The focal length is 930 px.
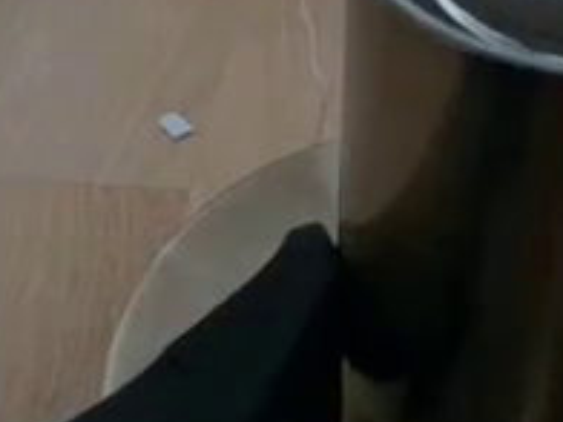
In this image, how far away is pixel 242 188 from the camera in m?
0.15

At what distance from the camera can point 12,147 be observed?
17.2 cm

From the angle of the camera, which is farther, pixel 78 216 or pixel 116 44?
pixel 116 44

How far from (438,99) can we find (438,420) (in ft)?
0.14

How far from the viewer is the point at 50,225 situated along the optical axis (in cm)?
15.9

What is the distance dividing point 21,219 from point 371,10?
10.2cm

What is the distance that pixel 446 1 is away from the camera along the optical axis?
69 mm

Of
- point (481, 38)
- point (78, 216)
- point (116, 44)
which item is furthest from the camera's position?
point (116, 44)

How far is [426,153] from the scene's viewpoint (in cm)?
7.5

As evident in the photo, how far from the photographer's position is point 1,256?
154 mm

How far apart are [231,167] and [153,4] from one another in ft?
0.18

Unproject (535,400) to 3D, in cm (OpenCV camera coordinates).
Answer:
(2.5, 1.9, 9.1)

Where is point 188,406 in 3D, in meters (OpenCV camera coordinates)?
(-0.006, 0.014, 0.069)

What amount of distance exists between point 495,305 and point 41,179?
0.338 ft

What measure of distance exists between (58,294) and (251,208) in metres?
0.03

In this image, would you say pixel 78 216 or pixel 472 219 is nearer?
pixel 472 219

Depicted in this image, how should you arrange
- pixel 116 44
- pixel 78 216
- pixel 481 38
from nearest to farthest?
pixel 481 38, pixel 78 216, pixel 116 44

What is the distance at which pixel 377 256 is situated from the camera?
8.8 centimetres

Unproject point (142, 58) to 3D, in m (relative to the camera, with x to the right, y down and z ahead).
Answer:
(-0.027, -0.031, 0.189)

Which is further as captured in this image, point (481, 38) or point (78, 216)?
point (78, 216)

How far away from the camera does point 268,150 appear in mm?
169

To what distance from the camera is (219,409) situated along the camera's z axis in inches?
2.69
